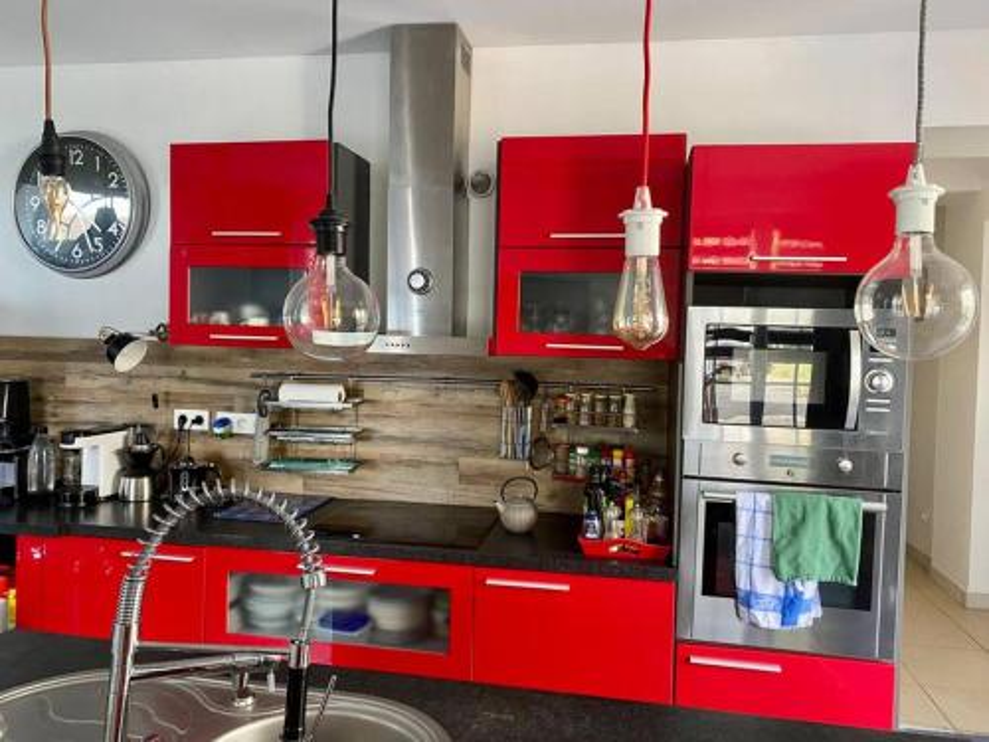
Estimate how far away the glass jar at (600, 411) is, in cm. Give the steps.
Endpoints: (601, 393), (600, 426)
Real size ≈ 11.7 cm
Size in pixels = sqrt((601 - 600)^2 + (426 - 393)^2) = 33 px
Focal length ≈ 760 px
Distance = focal length * real size / size in pixels = 760 * 11.7 / 33 = 269.5 cm
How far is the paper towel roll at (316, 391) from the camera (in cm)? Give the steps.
Endpoints: (277, 391), (346, 393)
Real size ≈ 26.0 cm
Size in pixels = sqrt((346 - 277)^2 + (393 - 391)^2) = 69 px
Distance = focal length * real size / size in pixels = 760 * 26.0 / 69 = 286.4 cm
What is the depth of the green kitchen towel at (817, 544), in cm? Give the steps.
Endpoints: (817, 493), (817, 582)
Real size ≈ 24.7 cm
Size in pixels = 582 - 493 = 89 px
Distance = focal length * real size / size in pixels = 760 * 24.7 / 89 = 210.9 cm
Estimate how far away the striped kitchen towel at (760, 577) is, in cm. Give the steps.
Endpoints: (769, 492), (769, 630)
Real size ≈ 38.9 cm
Size in pixels = 630 - 492 = 138 px
Distance = focal length * real size / size in pixels = 760 * 38.9 / 138 = 214.2 cm
